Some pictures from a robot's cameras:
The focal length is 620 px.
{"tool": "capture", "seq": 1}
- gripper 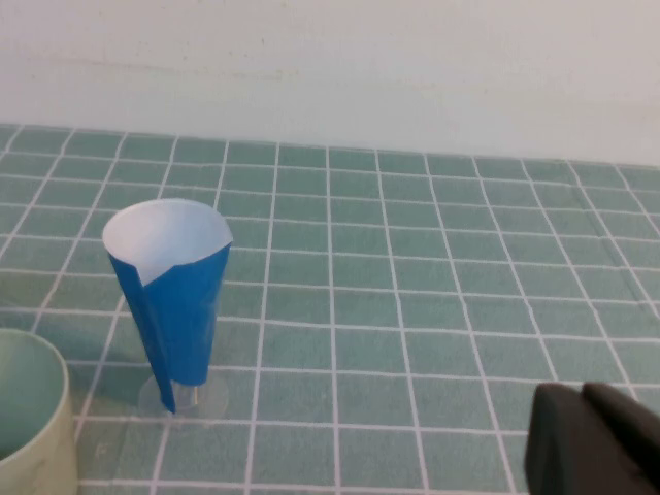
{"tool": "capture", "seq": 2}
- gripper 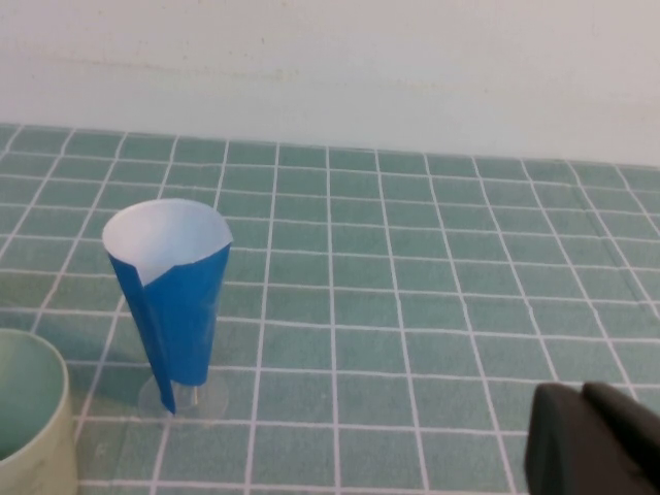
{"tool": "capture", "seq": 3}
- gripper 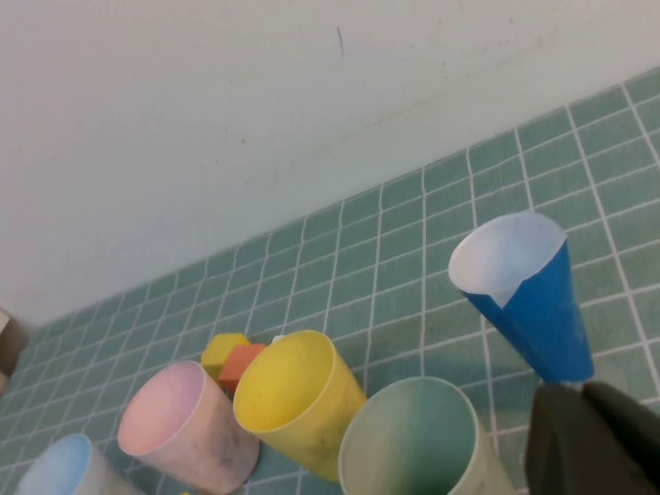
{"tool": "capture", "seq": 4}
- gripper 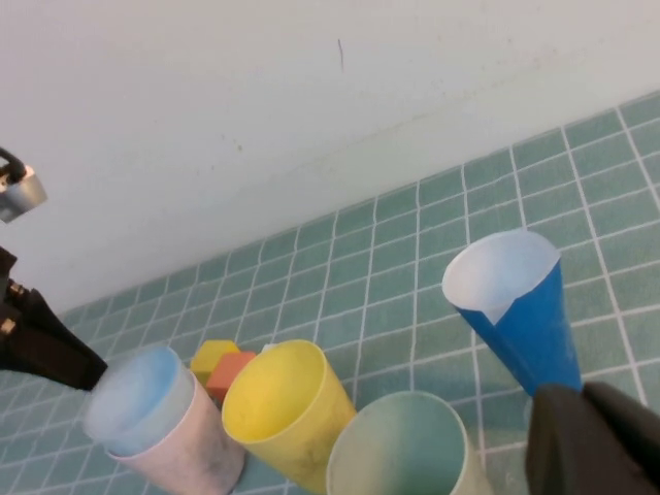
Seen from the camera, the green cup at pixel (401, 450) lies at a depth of 14 inches.
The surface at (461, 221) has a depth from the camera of 22 inches.
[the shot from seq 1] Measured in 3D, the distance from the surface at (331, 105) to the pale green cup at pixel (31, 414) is 15 inches.
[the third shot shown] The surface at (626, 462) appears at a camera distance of 3 inches.
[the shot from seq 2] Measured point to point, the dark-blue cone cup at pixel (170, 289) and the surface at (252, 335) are 6 inches apart.
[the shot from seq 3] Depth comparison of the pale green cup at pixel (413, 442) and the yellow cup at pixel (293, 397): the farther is the yellow cup.
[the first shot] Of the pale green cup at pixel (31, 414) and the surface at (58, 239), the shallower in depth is the pale green cup at pixel (31, 414).
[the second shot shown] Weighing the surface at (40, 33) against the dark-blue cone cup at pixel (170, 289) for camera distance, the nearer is the dark-blue cone cup at pixel (170, 289).
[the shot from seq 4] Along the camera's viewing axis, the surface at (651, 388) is 14 inches out.
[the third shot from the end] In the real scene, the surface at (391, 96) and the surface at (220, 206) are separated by 8 inches, point to point.
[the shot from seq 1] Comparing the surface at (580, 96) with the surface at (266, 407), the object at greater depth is the surface at (580, 96).
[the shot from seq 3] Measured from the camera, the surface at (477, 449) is 11 inches away.
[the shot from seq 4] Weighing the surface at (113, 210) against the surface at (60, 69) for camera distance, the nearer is the surface at (60, 69).
